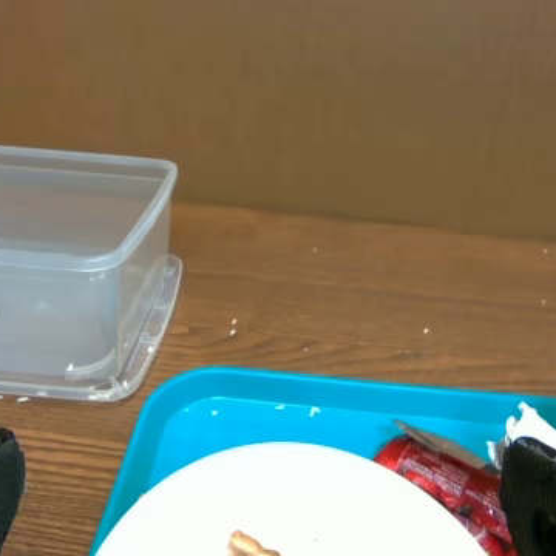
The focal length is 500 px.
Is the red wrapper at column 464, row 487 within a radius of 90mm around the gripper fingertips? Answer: No.
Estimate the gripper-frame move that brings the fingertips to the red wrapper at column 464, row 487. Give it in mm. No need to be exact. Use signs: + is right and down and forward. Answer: (109, 148, 123)
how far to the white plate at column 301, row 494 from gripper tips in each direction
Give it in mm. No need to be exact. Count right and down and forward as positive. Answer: (20, 144, 114)
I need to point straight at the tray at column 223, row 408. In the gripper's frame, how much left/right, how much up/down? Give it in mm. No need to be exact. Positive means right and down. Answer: (-26, 148)
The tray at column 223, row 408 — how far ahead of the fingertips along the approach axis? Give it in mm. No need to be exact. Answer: 188
